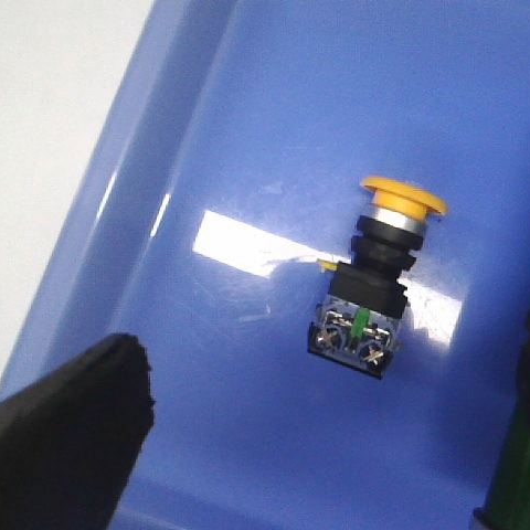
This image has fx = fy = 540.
sideways offset of the button at (378,272) from fingertips (cm; use signs: + is right) = 2
the blue tray at (255,110) target offset from the gripper tips (cm; positive means right and down and forward) = -3, -4, 15
the button at (378,272) depth (from camera) (cm) = 22
